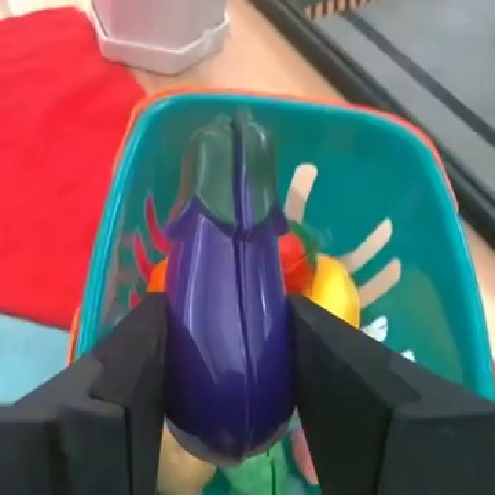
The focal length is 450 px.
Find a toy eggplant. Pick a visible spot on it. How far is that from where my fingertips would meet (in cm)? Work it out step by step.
Where the fingertips would meet: at (232, 321), depth: about 10.9 cm
Toy eggplant: at (227, 343), depth: about 8.9 cm
Forward = object depth - fingertip depth = 8.9 - 10.9 = -2.0 cm
Right of the fingertips: about -0.3 cm
Down from the fingertips: about 0.1 cm
Straight-line distance = sqrt(forward^2 + right^2 + down^2) = sqrt((-2.0)^2 + (-0.3)^2 + 0.1^2) = 2.0 cm
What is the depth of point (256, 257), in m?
0.096
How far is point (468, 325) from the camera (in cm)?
17.8
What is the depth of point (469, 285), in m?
0.185
